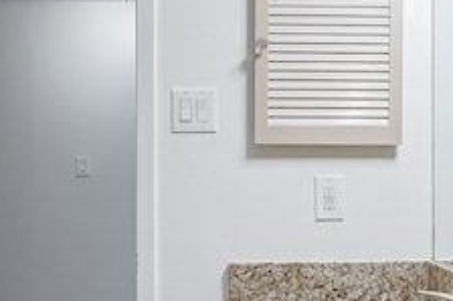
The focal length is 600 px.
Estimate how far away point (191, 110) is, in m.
1.506
